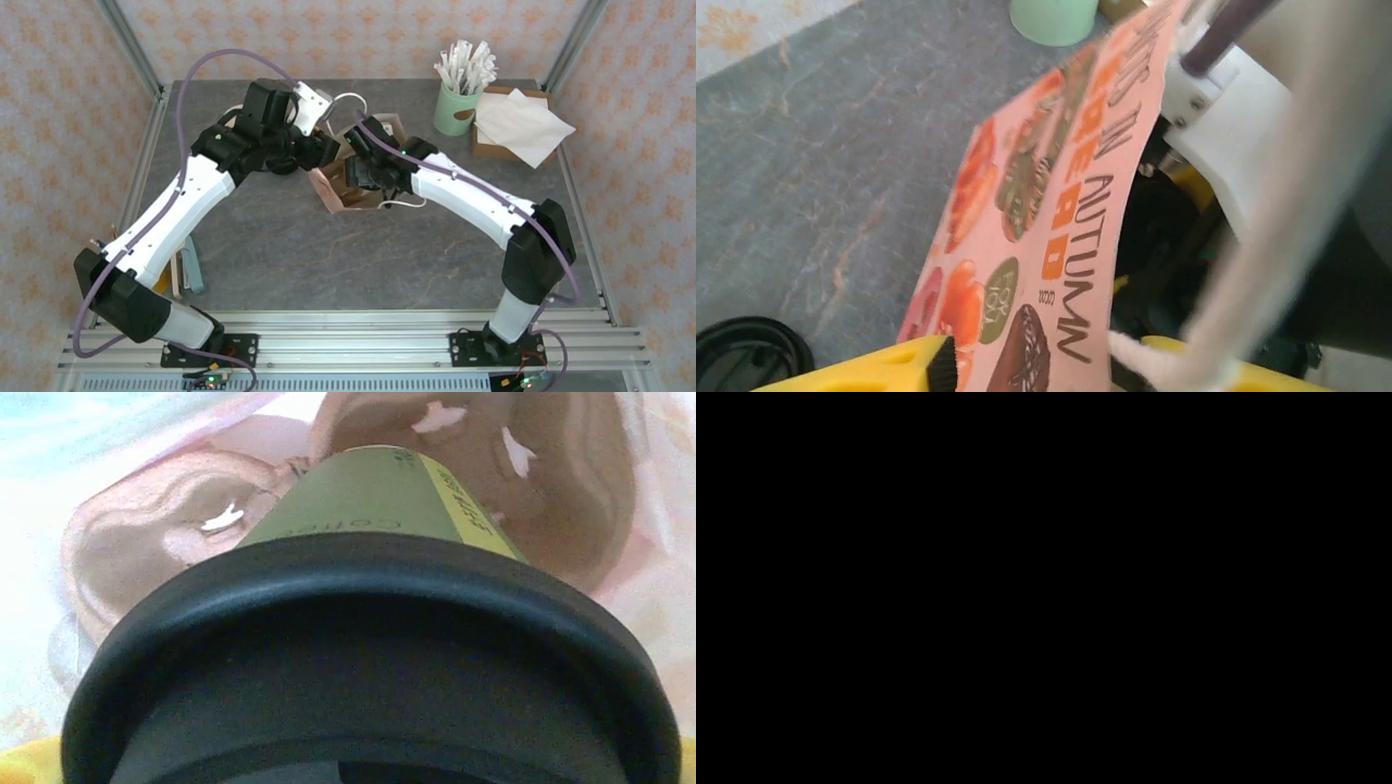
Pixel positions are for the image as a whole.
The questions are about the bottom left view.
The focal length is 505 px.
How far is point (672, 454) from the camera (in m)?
0.254
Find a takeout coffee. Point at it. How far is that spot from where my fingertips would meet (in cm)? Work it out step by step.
Where the fingertips would meet: pixel (384, 747), depth: about 9.3 cm
Takeout coffee: pixel (375, 639), depth: about 5.4 cm
Forward = object depth - fingertip depth = 5.4 - 9.3 = -3.9 cm
Right of the fingertips: about -0.1 cm
Down from the fingertips: about -2.7 cm
Distance = sqrt(forward^2 + right^2 + down^2) = sqrt((-3.9)^2 + (-0.1)^2 + (-2.7)^2) = 4.7 cm
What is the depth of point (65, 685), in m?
0.259
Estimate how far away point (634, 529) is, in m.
0.250
